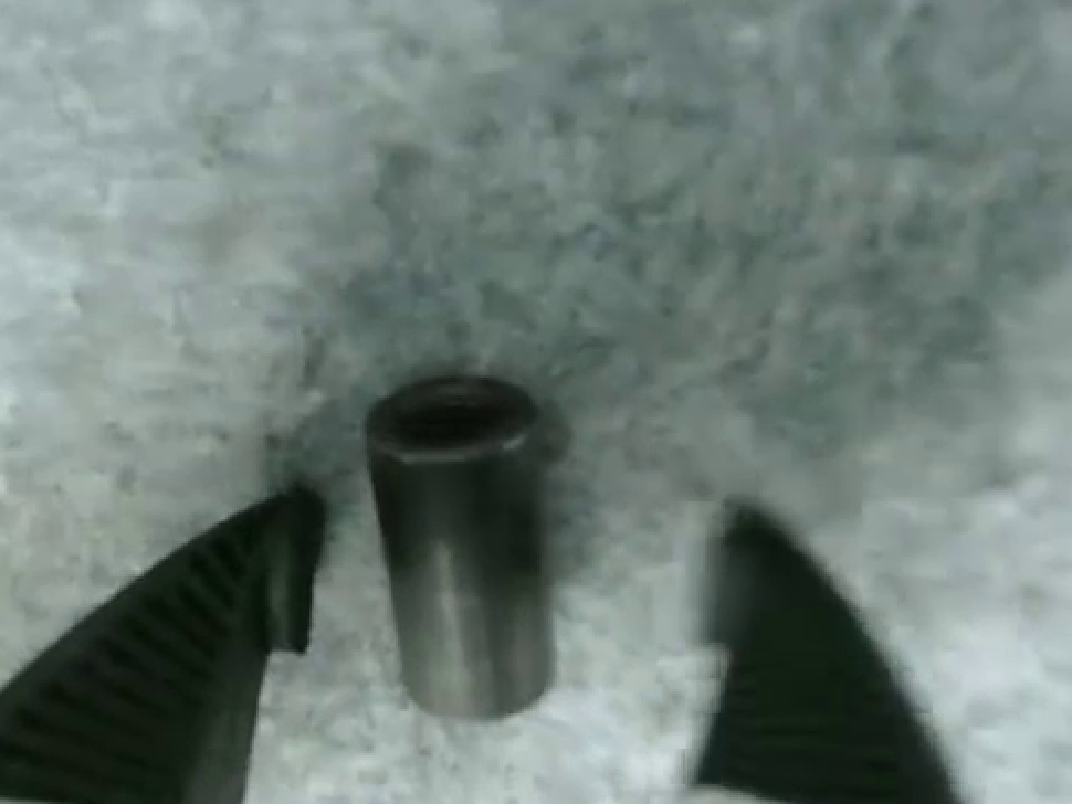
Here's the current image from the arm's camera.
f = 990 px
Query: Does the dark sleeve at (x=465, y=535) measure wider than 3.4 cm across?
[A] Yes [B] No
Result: [B]
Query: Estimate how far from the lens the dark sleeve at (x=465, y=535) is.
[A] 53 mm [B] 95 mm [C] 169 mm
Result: [B]
